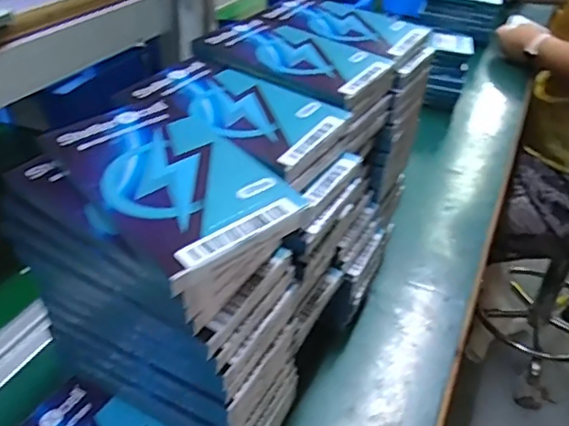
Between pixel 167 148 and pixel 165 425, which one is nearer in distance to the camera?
pixel 167 148

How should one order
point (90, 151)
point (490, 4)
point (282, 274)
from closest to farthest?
point (90, 151) < point (282, 274) < point (490, 4)

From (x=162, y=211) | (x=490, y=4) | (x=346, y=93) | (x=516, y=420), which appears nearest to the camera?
(x=162, y=211)

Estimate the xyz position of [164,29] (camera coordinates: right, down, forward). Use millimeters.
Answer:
(-112, -171, 534)

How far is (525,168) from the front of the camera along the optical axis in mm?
1068

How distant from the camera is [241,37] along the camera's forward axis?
43.4cm

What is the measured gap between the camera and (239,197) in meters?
0.27

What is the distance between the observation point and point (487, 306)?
143.5 centimetres

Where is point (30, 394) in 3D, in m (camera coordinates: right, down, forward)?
(-0.187, 0.134, 0.423)

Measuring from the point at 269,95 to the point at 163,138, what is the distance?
0.10 metres

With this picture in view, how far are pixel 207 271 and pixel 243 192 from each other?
0.05 metres

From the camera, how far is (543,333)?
4.462 ft

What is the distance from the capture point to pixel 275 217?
0.860 ft

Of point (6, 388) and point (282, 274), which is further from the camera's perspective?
point (6, 388)

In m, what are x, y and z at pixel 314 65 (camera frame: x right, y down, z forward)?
(0.021, -0.104, 0.405)

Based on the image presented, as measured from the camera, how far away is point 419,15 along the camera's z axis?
112.4 cm

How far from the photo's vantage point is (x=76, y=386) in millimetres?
360

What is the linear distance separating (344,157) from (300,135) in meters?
0.04

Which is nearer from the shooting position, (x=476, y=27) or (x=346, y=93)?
(x=346, y=93)

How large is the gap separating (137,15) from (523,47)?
74.0 cm

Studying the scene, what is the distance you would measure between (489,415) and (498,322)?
0.25 m

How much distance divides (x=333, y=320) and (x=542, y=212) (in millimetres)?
707

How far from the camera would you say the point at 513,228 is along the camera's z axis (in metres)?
1.05
